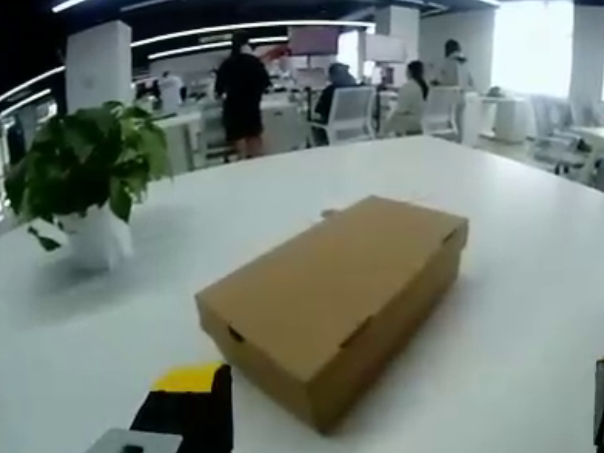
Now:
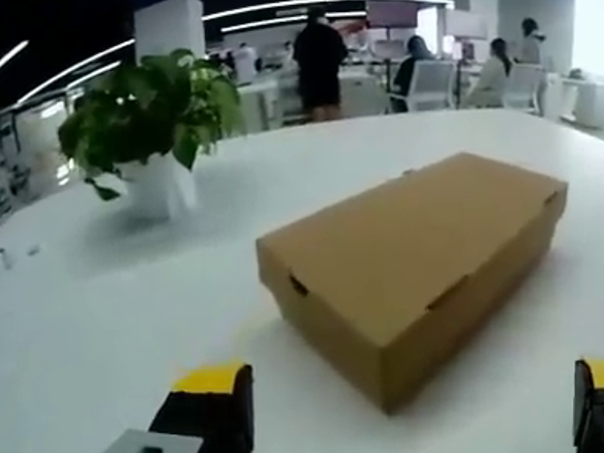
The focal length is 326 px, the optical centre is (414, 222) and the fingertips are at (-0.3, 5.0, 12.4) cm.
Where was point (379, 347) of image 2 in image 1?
[304, 382]
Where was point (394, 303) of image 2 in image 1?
[315, 341]
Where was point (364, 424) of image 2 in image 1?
[302, 444]
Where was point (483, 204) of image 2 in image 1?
[388, 247]
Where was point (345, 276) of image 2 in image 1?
[273, 323]
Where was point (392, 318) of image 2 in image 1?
[313, 355]
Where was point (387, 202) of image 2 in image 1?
[307, 249]
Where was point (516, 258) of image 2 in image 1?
[421, 292]
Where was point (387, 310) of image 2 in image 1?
[309, 348]
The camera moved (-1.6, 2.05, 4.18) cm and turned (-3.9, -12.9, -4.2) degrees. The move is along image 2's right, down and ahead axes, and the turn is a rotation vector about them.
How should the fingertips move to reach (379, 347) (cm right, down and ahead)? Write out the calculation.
Match in image 1: (304, 382)
Lens distortion: too large to triangulate
Estimated depth ~ 16.4 cm
Right of the camera ~ -1.8 cm
Down from the camera ~ 6.6 cm
From the fingertips = (right, down, depth) - fingertips = (-1.8, 6.6, 16.4) - (-0.3, 5.0, 12.4) = (-1.5, 1.6, 4.0) cm
If I closed now, would that point be between the fingertips? no
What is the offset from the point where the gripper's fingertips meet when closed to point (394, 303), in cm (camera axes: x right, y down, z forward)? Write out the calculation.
Match in image 1: (315, 341)
Lens distortion: too large to triangulate
Estimated depth ~ 19.0 cm
Right of the camera = (x - centre x) * depth / focal length = (394 - 414) * 19.0 / 326 = -1.2 cm
Down from the camera = (y - centre y) * depth / focal length = (303 - 222) * 19.0 / 326 = 4.7 cm
From the fingertips = (right, down, depth) - fingertips = (-1.2, 4.7, 19.0) - (-0.3, 5.0, 12.4) = (-0.9, -0.3, 6.6) cm
If I closed now, would that point be between the fingertips? no
